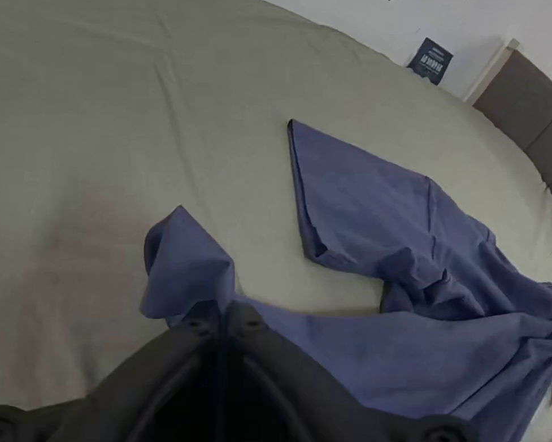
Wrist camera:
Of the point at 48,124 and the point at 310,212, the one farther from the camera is the point at 310,212.
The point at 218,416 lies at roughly 9 centimetres from the camera.
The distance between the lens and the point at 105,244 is 17 centimetres.
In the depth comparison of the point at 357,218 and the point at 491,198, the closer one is the point at 357,218.
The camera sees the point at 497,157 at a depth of 76 centimetres.
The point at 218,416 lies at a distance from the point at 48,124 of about 23 centimetres.
